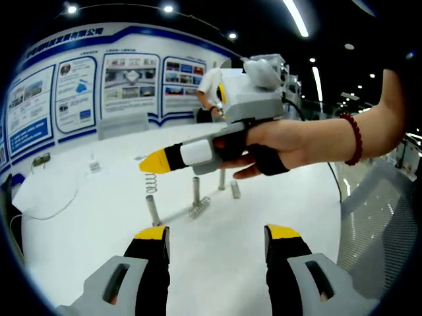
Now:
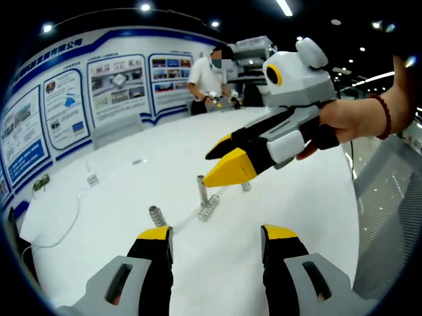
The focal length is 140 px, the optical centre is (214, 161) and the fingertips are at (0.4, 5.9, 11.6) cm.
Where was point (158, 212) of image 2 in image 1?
[153, 202]
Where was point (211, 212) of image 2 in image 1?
[201, 211]
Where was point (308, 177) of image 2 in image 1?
[296, 192]
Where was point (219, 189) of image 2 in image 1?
[211, 192]
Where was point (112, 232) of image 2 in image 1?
[107, 218]
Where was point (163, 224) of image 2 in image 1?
[156, 218]
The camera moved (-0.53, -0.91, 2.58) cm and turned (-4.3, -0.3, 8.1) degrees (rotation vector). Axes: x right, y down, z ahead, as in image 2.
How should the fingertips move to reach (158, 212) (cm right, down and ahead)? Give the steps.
Same point in image 1: (153, 202)
Lens distortion: too large to triangulate
Depth by eye ≈ 15.6 cm
Right of the camera ≈ -6.9 cm
Down from the camera ≈ 6.4 cm
Offset = (right, down, depth) - fingertips = (-6.9, 6.4, 15.6) - (0.4, 5.9, 11.6) = (-7.3, 0.5, 4.0) cm
Would the fingertips close on that exact spot? no
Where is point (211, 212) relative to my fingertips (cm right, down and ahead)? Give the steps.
Same point in image 1: (201, 211)
Lens distortion: small
Without the rotation = (201, 211) rotated by (4.3, 0.3, -8.1) degrees = (208, 201)
Shift in y = 201 - 212 = -11 px
Pixels from centre = 201 - 161 = 40 px
Depth = (focal length × move down - pixels from centre × move ahead) / shift = (140 × (-0.91) - 40 × 2.58) / (-11) = (-127.4 - 103.2) / (-11) = -230.6 / (-11) = 21.0 cm
Right of the camera ≈ -0.4 cm
Down from the camera ≈ 7.9 cm
Offset = (right, down, depth) - fingertips = (-0.4, 7.9, 21.0) - (0.4, 5.9, 11.6) = (-0.8, 2.0, 9.4) cm
Would the fingertips close on that exact spot? no
